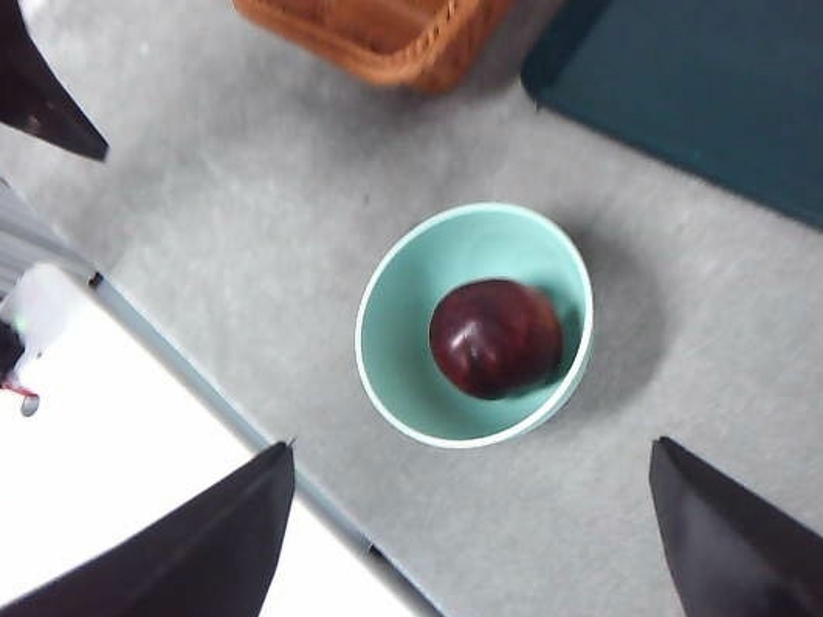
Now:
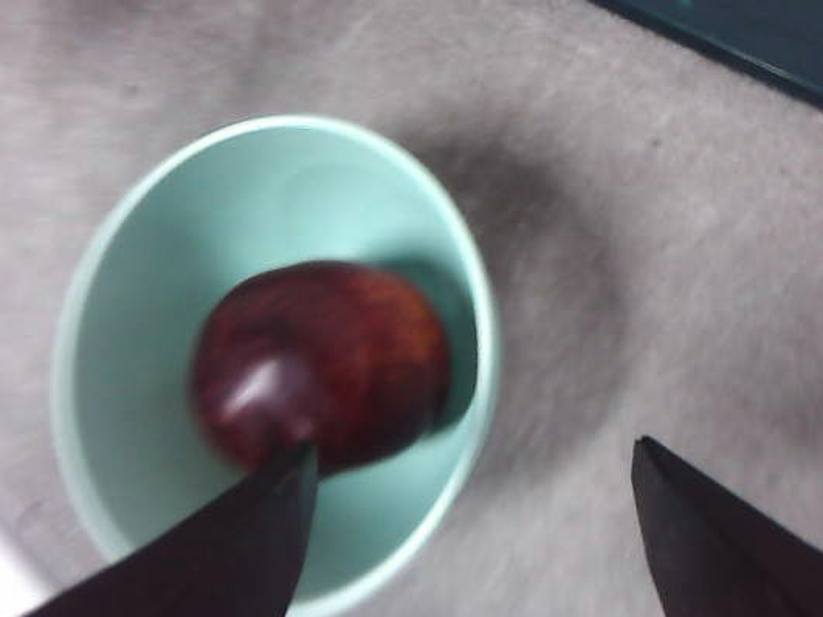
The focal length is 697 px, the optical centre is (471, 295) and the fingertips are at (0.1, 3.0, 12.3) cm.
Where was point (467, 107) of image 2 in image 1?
[572, 208]
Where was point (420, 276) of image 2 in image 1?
[545, 295]
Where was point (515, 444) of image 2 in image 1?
[599, 391]
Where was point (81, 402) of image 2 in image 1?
[366, 348]
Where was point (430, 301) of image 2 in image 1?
[551, 306]
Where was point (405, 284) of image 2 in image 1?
[540, 294]
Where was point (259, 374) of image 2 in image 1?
[470, 326]
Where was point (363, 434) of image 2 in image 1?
[520, 359]
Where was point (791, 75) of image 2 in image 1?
[755, 191]
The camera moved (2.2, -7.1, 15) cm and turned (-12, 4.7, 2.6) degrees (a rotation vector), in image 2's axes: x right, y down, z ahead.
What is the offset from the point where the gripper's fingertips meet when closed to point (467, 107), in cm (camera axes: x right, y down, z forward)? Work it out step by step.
In image 1: (572, 208)
Lens distortion: small
With the camera's turn undone = (572, 208) rotated by (12, -4.7, -2.6) degrees = (510, 51)
Shift in y = 51 − 107 = -56 px
Pixels from centre = 51 − 295 = -244 px
Depth = (focal length × move down − pixels from centre × move ahead) ÷ shift = (697 × (-7.1) − (-244) × 15) ÷ (-56) = (-4948.7 − (-3660)) ÷ (-56) = -1288.7 ÷ (-56) = 23.0 cm
Right of the camera = (x − centre x) × depth ÷ focal length = (467 − 471) × 23.0 ÷ 697 = -0.1 cm
Down from the camera = (y − centre y) × depth ÷ focal length = (107 − 295) × 23.0 ÷ 697 = -6.2 cm
From the fingertips = (right, down, depth) − fingertips = (-0.1, -6.2, 23.0) − (0.1, 3.0, 12.3) = (-0.2, -9.2, 10.7) cm
Would the fingertips close on that exact spot? no
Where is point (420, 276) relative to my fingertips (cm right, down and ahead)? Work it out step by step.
In image 1: (545, 295)
Lens distortion: small
With the camera's turn undone = (545, 295) rotated by (12, -4.7, -2.6) degrees = (485, 145)
Shift in y = 145 − 276 = -131 px
Pixels from centre = 145 − 295 = -150 px
Depth = (focal length × move down − pixels from centre × move ahead) ÷ shift = (697 × (-7.1) − (-150) × 15) ÷ (-131) = (-4948.7 − (-2250)) ÷ (-131) = -2698.7 ÷ (-131) = 20.6 cm
Right of the camera = (x − centre x) × depth ÷ focal length = (420 − 471) × 20.6 ÷ 697 = -1.5 cm
Down from the camera = (y − centre y) × depth ÷ focal length = (276 − 295) × 20.6 ÷ 697 = -0.6 cm
From the fingertips = (right, down, depth) − fingertips = (-1.5, -0.6, 20.6) − (0.1, 3.0, 12.3) = (-1.6, -3.6, 8.3) cm
Would the fingertips close on that exact spot? no
